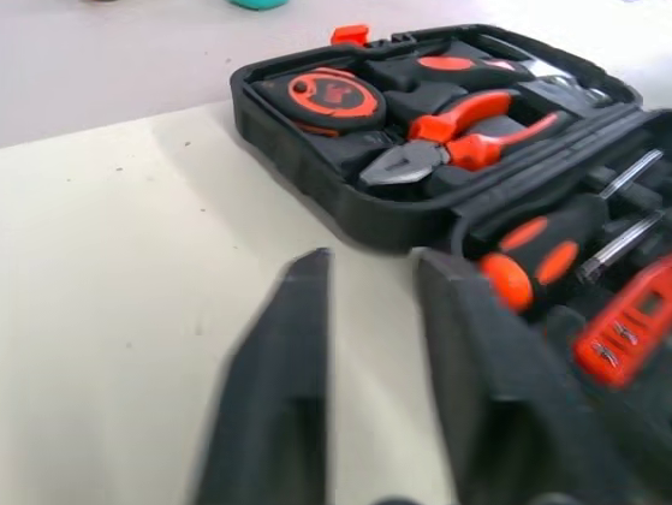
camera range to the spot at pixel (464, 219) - 7.3 in.
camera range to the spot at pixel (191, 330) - 6.4 in.
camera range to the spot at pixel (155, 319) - 6.4 in.
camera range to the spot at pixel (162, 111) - 10.5 in.
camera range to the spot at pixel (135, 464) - 5.0 in.
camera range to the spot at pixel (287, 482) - 2.5 in.
